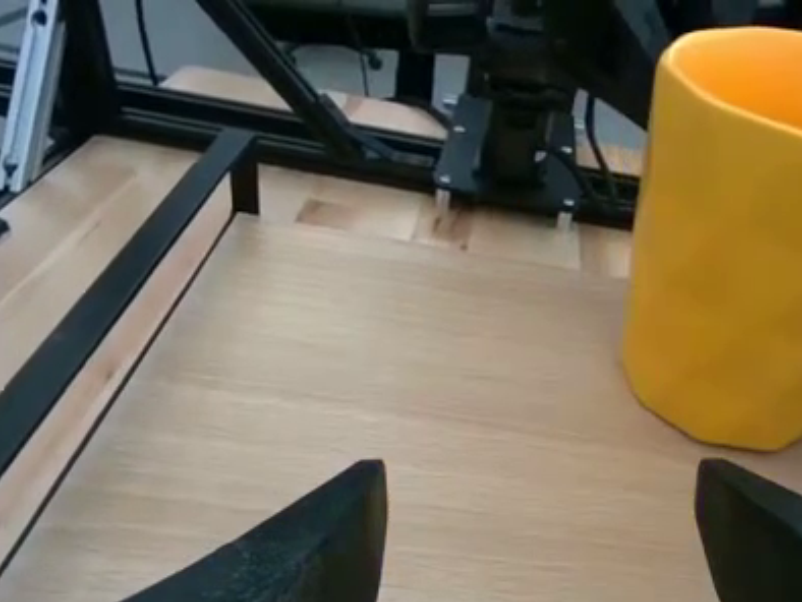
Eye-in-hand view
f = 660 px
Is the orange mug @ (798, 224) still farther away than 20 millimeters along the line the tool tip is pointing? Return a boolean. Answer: True
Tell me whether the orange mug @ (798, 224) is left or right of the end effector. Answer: Right
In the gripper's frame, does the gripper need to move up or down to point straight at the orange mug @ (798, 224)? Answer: Up
